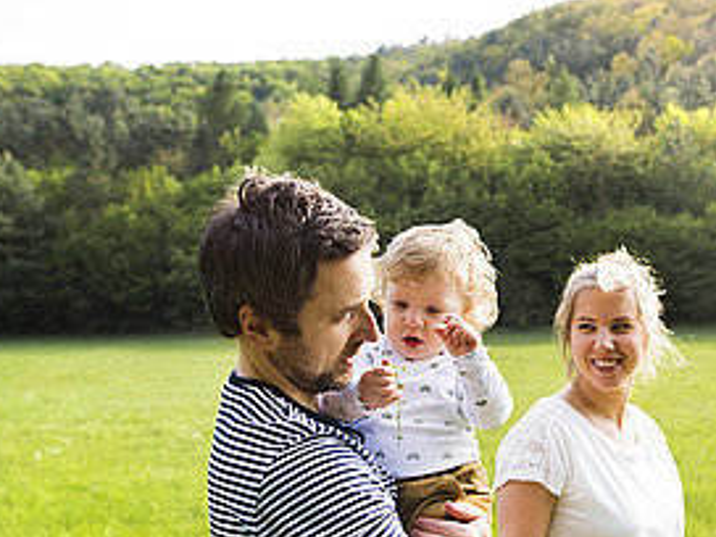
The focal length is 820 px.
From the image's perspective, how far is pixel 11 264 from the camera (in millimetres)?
29716

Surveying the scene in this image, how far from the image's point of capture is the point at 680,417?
29.2 feet

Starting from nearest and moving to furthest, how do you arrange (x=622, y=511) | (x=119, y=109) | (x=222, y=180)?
(x=622, y=511) → (x=222, y=180) → (x=119, y=109)

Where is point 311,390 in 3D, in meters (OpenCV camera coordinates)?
(-0.06, 0.17, 1.16)

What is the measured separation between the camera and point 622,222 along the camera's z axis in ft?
53.9

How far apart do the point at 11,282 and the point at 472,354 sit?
30420 mm

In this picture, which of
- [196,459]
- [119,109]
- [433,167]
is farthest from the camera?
[119,109]

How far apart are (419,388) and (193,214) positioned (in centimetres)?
2553

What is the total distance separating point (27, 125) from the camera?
113 feet

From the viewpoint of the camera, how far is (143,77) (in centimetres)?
3592

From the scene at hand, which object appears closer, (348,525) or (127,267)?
(348,525)

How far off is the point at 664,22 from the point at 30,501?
17.8m

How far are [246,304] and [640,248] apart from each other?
53.0 feet

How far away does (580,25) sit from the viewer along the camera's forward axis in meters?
19.8

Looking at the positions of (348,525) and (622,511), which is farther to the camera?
(622,511)

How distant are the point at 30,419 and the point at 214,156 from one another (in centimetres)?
1895

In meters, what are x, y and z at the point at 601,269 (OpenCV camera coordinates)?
(0.57, 0.00, 1.87)

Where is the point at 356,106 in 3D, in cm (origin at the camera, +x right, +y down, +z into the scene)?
(7, -377, 2021)

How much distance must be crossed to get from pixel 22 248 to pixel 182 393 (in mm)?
18951

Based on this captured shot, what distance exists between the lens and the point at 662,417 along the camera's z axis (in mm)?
9072

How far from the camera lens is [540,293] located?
14.9 metres

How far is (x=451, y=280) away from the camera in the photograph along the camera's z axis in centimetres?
191

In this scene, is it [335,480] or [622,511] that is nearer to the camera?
[335,480]
